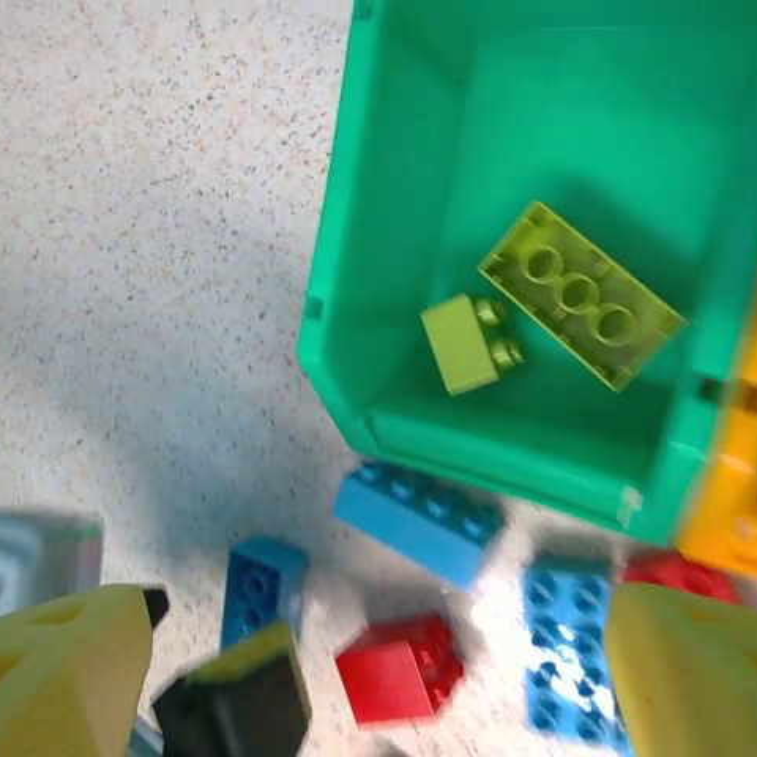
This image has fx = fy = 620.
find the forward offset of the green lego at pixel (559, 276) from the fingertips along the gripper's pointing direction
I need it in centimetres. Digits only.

14.2

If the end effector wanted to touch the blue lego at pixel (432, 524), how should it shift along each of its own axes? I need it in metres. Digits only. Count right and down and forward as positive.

(+0.023, +0.078, +0.118)

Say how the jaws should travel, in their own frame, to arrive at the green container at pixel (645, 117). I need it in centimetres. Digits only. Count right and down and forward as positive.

(+9.6, -6.1, +16.7)

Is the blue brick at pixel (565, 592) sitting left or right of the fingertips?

right

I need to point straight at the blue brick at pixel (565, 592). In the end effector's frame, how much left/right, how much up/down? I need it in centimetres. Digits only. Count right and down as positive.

(+7.1, +9.5)

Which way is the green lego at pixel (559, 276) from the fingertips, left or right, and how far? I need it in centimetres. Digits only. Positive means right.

+6.5

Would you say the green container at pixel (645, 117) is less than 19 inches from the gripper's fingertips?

Yes

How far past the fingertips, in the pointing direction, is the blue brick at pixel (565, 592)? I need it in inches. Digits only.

3.9

